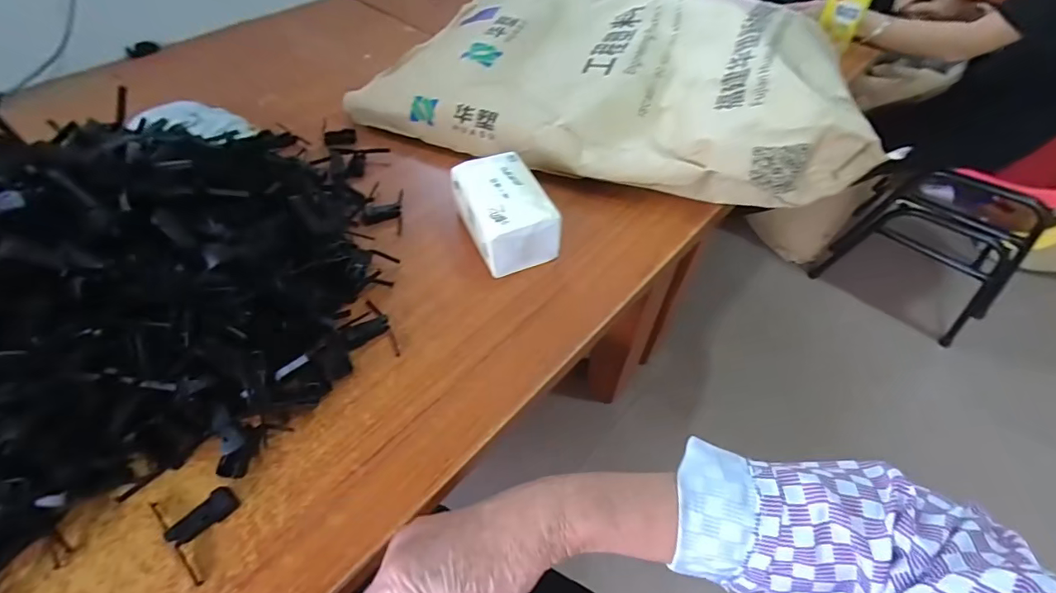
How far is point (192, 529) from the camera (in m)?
0.36
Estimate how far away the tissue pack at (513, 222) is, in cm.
55.3
